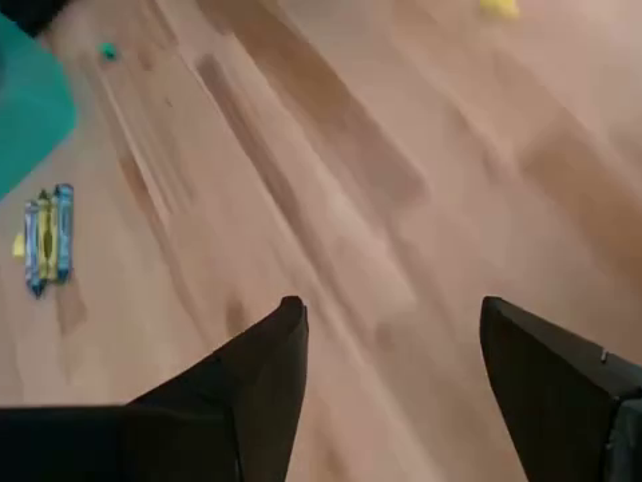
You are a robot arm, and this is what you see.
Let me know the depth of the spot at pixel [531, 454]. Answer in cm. 7.8 centimetres
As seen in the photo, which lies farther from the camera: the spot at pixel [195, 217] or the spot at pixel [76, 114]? the spot at pixel [76, 114]
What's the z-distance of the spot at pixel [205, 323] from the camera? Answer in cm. 30.6 centimetres
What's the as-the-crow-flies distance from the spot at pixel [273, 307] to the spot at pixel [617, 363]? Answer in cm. 23.3 centimetres
